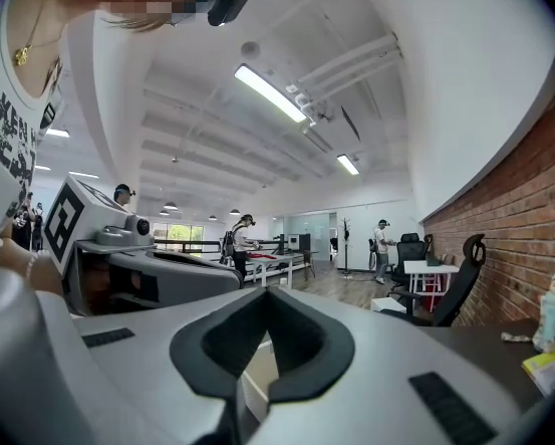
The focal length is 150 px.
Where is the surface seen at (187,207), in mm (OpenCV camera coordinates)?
(-3593, -577, 5427)

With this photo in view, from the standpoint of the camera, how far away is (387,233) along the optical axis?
156.68 inches

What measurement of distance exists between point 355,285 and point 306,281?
1.233 meters

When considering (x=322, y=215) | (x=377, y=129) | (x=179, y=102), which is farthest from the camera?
(x=322, y=215)

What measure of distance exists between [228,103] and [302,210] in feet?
14.668

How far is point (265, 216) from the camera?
6063 millimetres

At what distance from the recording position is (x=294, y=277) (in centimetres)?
428.9

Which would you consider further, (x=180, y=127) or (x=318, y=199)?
(x=318, y=199)

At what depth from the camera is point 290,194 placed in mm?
6278

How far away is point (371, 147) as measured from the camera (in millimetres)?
3010

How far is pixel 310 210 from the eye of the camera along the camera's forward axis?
18.822ft

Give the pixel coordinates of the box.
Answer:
(254,369)

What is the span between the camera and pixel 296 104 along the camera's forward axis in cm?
176.1

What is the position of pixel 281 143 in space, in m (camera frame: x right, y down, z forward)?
(0.119, -2.037, 3.602)

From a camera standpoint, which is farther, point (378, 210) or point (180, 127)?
point (378, 210)

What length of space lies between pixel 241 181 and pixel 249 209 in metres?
1.183

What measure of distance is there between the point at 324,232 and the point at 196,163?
16.292ft

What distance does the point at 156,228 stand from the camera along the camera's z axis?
4.929 metres
